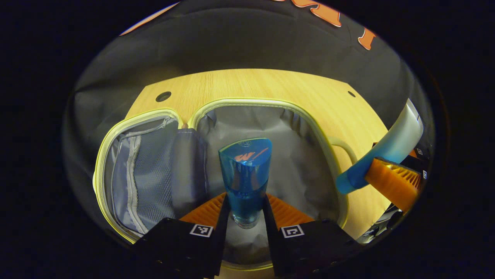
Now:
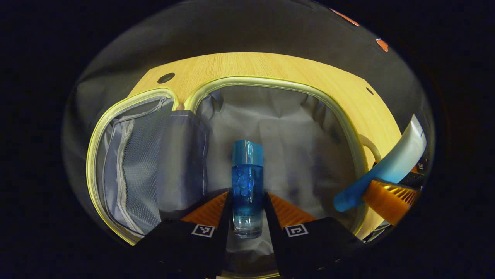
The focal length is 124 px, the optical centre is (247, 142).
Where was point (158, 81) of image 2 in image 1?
[156, 99]
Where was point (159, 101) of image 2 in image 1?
[164, 120]
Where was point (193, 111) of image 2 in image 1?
[195, 128]
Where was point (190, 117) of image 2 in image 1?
[193, 133]
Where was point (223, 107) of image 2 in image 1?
[217, 123]
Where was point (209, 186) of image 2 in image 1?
[210, 187]
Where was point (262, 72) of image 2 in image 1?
[248, 89]
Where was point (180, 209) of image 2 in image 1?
[191, 202]
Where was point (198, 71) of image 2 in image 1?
[192, 90]
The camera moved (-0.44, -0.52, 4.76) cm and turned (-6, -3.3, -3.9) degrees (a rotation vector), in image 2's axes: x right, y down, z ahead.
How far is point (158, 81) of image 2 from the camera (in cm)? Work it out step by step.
In image 1: (156, 99)
Lens distortion: too large to triangulate
Depth ≈ 26.7 cm
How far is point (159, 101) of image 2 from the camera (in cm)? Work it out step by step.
In image 1: (164, 120)
Lens distortion: too large to triangulate
Depth ≈ 16.0 cm
